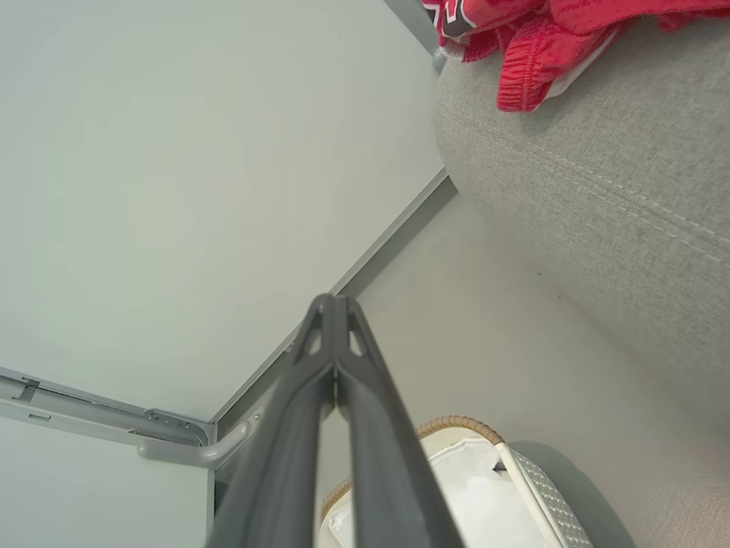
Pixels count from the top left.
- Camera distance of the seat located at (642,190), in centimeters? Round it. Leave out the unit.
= 20
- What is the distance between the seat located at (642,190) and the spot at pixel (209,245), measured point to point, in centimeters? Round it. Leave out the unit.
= 66
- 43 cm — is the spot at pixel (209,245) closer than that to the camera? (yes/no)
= no
